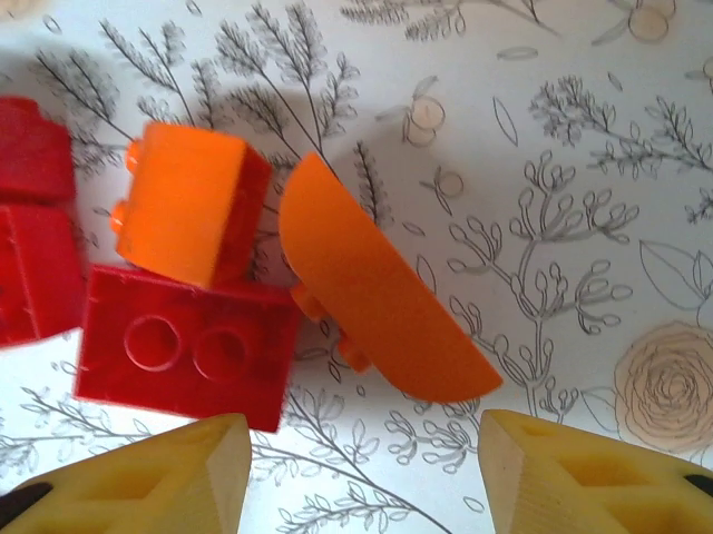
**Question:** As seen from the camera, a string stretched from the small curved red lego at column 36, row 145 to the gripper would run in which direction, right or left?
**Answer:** Right

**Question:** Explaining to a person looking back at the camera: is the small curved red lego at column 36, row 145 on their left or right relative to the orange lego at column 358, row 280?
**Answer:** Right

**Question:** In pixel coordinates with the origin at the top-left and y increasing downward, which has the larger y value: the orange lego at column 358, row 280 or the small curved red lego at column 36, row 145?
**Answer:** The orange lego

